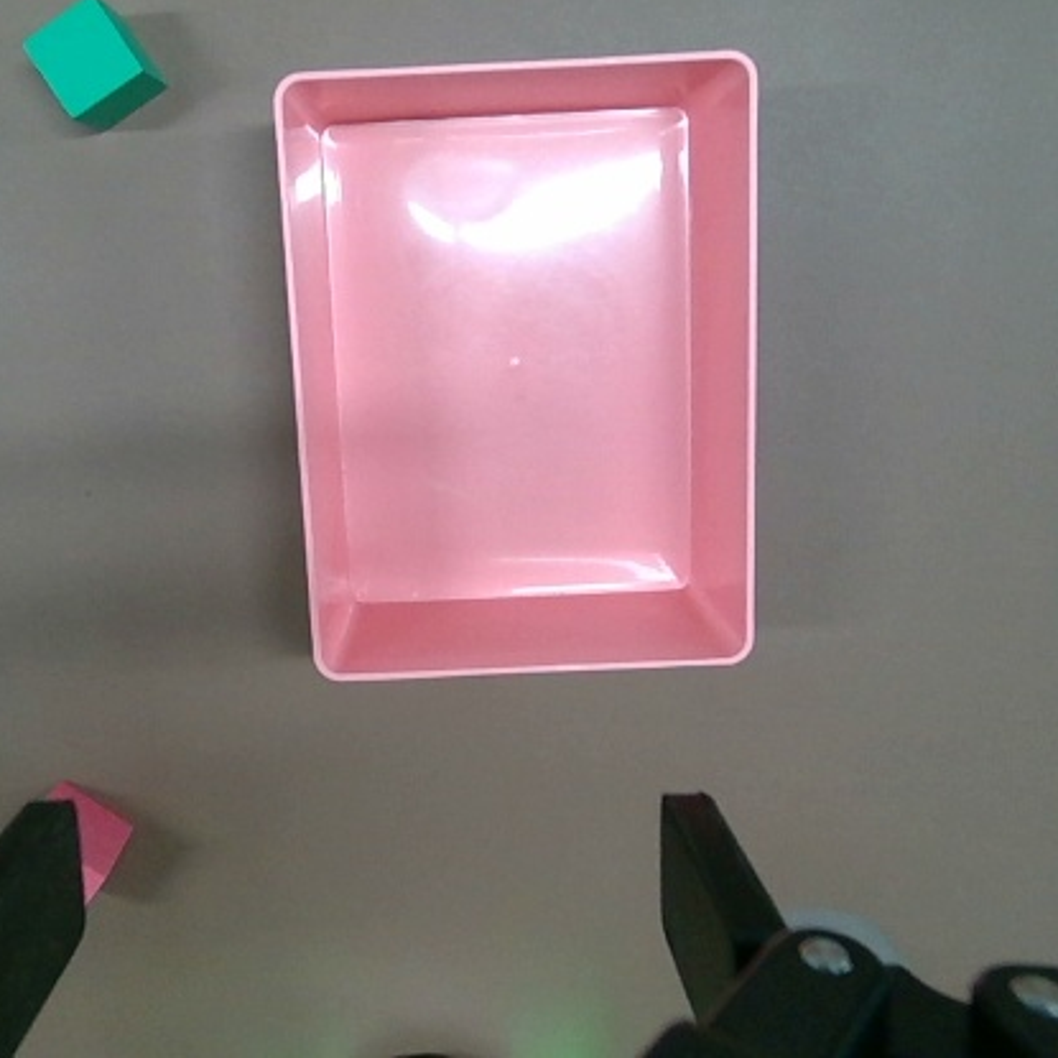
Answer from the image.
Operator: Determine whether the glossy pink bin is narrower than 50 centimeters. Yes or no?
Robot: yes
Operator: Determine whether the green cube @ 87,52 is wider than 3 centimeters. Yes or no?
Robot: yes
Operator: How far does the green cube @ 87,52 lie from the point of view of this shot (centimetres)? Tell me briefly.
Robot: The camera is 53.8 centimeters from the green cube @ 87,52.
